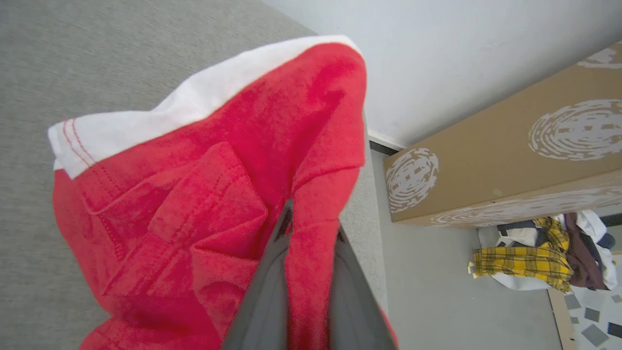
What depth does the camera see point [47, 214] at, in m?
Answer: 0.139 metres
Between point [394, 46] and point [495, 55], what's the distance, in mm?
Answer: 243 millimetres
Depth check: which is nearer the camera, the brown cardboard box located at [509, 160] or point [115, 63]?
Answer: point [115, 63]
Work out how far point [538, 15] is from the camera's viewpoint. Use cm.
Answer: 43.9 centimetres
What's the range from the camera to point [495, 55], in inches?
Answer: 20.8 inches
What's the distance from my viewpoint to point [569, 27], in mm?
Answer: 456 millimetres
